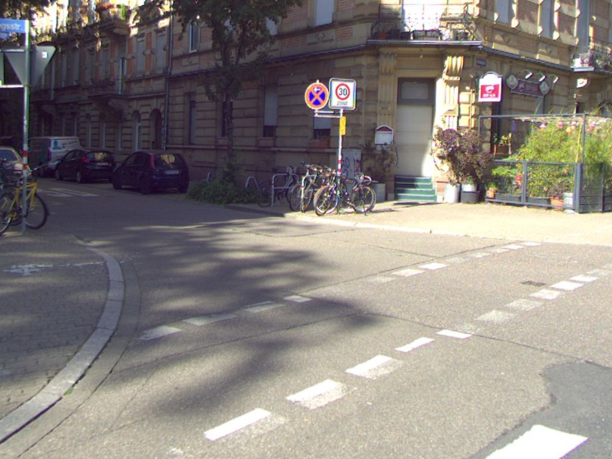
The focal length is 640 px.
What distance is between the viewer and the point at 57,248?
8756mm

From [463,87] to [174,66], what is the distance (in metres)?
14.0

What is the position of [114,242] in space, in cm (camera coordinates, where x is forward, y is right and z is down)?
(991, -302, 21)

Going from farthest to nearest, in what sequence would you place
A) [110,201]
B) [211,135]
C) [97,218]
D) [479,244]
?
[211,135], [110,201], [97,218], [479,244]

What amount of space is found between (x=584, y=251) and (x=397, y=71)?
962cm

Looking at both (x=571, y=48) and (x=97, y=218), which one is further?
(x=571, y=48)

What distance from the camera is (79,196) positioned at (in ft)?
63.0

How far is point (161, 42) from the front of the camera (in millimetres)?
29079

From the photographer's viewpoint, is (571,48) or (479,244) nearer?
(479,244)

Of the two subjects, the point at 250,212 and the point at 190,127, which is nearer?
the point at 250,212

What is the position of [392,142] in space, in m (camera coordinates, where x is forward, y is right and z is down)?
(19.10, 2.53, -2.48)

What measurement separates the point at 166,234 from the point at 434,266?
15.7 ft

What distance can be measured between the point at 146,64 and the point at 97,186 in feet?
27.5

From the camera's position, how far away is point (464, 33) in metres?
18.1

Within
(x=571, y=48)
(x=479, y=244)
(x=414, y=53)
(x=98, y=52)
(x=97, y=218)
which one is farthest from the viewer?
(x=98, y=52)

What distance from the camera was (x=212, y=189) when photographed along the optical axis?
59.6 feet

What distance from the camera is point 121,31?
31.1 metres

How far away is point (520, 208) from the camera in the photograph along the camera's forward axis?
57.4 feet

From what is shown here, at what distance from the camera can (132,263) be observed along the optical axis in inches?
325

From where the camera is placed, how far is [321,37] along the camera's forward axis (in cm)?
2033

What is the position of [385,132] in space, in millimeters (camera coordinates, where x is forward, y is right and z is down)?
(19111, 2298, -2771)

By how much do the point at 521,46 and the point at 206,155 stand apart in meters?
12.4

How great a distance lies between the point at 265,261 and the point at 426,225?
5713 mm
